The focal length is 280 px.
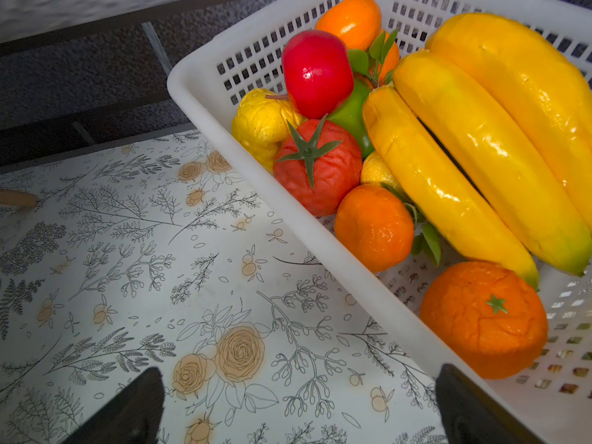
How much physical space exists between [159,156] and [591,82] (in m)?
0.422

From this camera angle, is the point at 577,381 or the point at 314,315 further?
the point at 314,315

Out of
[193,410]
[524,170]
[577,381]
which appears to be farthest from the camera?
[193,410]

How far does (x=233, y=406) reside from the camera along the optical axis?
19.8 cm

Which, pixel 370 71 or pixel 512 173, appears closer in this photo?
pixel 512 173

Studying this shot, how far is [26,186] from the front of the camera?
0.347m

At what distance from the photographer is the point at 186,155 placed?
33.7cm

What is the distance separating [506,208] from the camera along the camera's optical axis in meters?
0.173

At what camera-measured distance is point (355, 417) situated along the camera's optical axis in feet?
0.608

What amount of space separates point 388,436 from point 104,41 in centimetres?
43.8

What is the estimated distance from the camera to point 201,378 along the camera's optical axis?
0.211 metres

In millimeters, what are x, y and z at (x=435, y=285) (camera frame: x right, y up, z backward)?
(90, -38, -177)

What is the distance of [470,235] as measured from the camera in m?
0.181

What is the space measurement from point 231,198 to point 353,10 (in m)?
0.195

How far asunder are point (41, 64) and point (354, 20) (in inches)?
13.68

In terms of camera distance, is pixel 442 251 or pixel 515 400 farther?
pixel 442 251

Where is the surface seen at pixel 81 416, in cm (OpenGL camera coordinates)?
(-16.3, -13.8, -20.8)

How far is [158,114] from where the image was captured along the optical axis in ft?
1.236

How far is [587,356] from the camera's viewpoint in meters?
0.136

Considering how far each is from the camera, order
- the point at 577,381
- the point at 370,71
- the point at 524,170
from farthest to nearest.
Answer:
the point at 370,71, the point at 524,170, the point at 577,381

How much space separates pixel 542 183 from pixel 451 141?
55 mm

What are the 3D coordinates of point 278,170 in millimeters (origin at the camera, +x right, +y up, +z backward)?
(-14, 39, -224)
